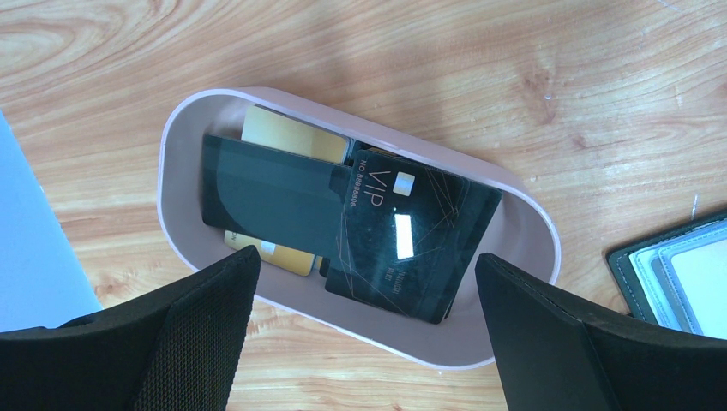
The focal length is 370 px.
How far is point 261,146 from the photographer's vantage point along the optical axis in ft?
0.63

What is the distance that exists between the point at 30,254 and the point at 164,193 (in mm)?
188

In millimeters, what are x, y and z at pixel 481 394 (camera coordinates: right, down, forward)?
(73, 121, 240)

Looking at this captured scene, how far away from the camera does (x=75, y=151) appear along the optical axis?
0.24 meters

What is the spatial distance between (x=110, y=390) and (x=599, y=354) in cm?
9.0

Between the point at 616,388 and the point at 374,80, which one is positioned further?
the point at 374,80

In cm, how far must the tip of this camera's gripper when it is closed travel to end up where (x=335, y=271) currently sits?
6.4

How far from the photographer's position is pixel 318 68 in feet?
0.62

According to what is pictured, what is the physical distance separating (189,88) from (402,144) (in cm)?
13.2

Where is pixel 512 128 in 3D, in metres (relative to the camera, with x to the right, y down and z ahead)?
(0.070, -0.039, 0.181)

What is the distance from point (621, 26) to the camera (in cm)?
15.7

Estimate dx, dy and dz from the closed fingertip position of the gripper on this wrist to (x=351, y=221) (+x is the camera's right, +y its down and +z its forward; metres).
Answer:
(-0.009, -0.012, 0.047)

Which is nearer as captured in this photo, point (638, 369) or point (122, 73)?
point (638, 369)

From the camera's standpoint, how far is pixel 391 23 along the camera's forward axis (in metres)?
0.18

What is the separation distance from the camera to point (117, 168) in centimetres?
23.7

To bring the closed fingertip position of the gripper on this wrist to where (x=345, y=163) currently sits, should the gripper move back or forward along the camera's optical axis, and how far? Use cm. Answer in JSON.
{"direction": "forward", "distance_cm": 4.1}

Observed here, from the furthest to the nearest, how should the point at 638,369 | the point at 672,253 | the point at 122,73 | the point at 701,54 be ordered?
the point at 122,73, the point at 672,253, the point at 701,54, the point at 638,369

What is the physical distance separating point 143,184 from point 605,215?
0.27 meters

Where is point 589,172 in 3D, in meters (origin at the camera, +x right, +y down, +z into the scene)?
(0.108, -0.018, 0.180)

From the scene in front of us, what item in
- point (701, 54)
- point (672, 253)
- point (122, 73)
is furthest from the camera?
point (122, 73)

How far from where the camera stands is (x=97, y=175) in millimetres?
243

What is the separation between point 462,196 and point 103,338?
0.497 ft

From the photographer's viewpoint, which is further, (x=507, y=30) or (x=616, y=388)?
(x=507, y=30)

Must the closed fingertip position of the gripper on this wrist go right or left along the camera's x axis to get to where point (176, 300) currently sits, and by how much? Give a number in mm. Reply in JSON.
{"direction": "left", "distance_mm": 47}

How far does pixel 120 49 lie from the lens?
20.9 cm

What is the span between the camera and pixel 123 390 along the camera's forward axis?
68mm

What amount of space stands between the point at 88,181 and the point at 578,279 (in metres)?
0.31
